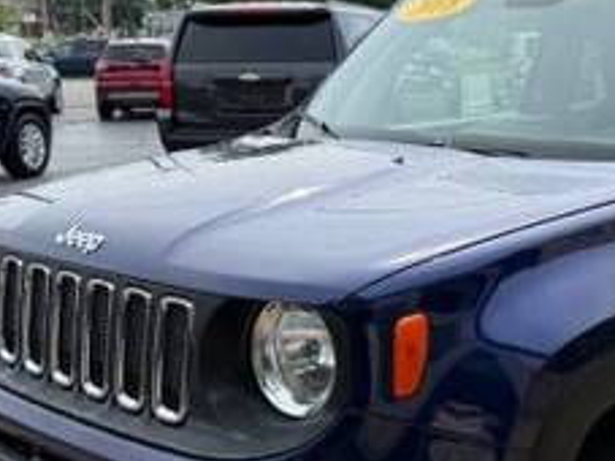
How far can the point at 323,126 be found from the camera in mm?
3884

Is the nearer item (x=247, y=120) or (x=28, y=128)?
(x=247, y=120)

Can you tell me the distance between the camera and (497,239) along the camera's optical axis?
2413 mm

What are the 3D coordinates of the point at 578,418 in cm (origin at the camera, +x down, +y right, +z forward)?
(36, 51, 237)

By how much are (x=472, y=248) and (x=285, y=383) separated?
0.43 meters

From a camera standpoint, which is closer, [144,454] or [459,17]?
[144,454]

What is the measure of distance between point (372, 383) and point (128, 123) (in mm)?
23630

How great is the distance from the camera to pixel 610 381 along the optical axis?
2.43 metres

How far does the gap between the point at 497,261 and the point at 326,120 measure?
1.65 metres

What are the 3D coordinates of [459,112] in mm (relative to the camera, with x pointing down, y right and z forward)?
(-334, 429, 3604)

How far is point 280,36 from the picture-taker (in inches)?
418

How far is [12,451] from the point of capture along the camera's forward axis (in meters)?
2.83

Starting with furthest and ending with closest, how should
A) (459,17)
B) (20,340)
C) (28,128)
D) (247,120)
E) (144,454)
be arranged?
(28,128) → (247,120) → (459,17) → (20,340) → (144,454)

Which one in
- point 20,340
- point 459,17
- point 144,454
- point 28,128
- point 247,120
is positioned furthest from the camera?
point 28,128

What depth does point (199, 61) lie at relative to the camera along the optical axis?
10542 mm

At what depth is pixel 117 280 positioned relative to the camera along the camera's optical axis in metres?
2.61

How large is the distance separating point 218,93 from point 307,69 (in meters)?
0.73

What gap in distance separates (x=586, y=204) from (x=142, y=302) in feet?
3.02

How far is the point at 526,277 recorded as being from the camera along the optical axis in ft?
7.82

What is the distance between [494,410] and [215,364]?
530mm

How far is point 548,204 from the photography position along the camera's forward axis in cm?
261

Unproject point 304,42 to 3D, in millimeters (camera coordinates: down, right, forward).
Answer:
(-1531, -9, 10555)

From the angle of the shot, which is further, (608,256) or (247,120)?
(247,120)
